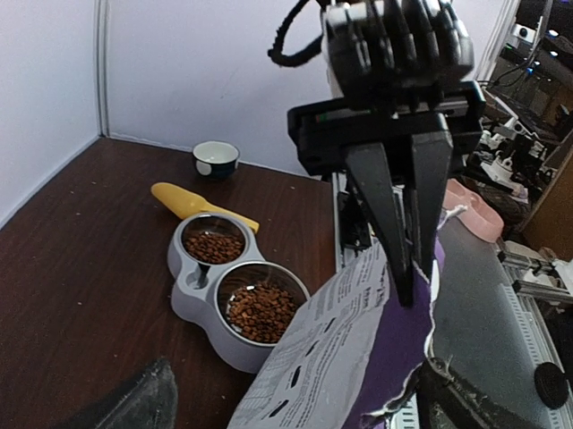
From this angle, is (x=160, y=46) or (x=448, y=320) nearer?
(x=448, y=320)

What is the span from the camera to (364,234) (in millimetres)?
645

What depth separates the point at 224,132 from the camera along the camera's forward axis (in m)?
0.80

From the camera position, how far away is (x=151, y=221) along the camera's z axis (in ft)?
1.82

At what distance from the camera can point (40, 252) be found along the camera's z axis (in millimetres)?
421

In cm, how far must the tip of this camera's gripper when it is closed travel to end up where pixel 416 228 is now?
8.0

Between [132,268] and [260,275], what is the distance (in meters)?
0.22

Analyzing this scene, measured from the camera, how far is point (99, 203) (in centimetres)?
55.4

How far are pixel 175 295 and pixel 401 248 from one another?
0.37 m

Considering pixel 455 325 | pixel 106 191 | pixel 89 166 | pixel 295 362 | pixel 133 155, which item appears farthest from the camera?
pixel 133 155

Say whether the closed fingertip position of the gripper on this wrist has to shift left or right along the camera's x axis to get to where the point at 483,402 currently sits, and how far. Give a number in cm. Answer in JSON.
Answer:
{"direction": "right", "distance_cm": 5.0}

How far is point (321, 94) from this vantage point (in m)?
0.71

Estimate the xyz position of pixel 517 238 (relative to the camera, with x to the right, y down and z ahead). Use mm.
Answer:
(2095, 134, 2304)

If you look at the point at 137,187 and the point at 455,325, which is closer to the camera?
the point at 455,325

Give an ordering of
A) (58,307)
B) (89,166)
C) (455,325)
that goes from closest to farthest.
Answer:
1. (58,307)
2. (455,325)
3. (89,166)

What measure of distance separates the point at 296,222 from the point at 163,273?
301 mm

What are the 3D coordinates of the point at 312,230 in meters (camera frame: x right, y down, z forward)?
(0.040, 0.013, 0.645)

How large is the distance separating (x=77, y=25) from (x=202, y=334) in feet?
2.60

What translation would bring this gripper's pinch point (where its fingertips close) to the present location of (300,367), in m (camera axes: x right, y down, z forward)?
(0.004, 0.051, 0.108)

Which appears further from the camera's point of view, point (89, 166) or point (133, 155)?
point (133, 155)

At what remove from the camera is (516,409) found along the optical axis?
377 mm

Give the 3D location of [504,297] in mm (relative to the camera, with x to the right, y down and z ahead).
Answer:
(519, 181, 605)

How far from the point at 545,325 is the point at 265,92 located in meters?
0.95

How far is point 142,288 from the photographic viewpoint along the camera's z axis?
1.439 feet

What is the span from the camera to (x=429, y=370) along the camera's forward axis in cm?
8.6

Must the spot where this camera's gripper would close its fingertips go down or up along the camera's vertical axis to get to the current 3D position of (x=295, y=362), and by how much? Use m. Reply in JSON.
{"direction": "down", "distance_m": 0.053}

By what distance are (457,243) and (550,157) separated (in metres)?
3.07
